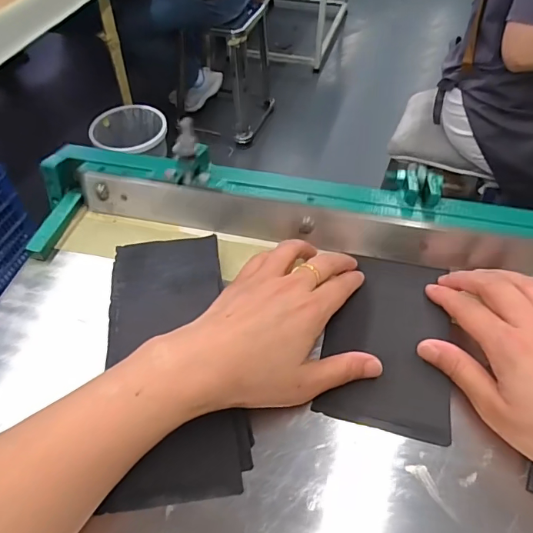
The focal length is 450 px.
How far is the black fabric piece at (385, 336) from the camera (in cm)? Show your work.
Edges: (383, 259), (384, 431)
Real size: about 12.3 cm
Apparent size = sqrt((384 - 383)^2 + (431 - 259)^2) = 172 px
Depth = focal length * real size / apparent size = 450 * 12.3 / 172 = 32.2 cm
